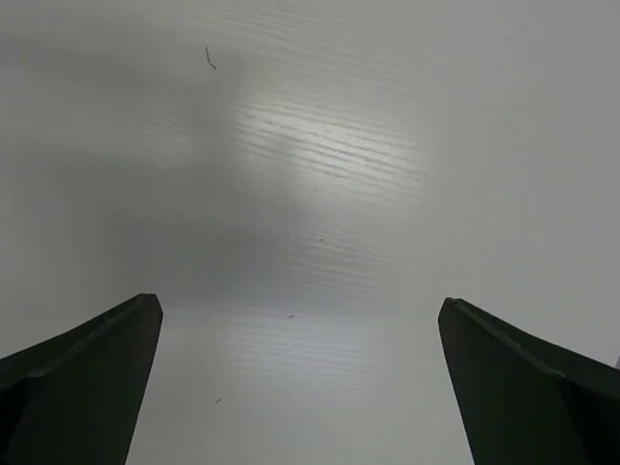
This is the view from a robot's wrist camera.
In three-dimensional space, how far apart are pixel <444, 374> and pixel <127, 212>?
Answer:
Approximately 8.5 inches.
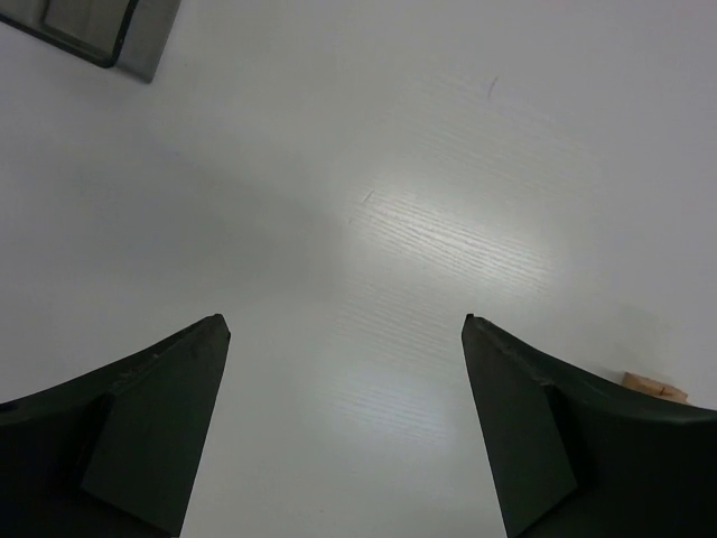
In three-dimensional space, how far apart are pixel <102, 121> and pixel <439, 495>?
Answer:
Approximately 14.5 inches.
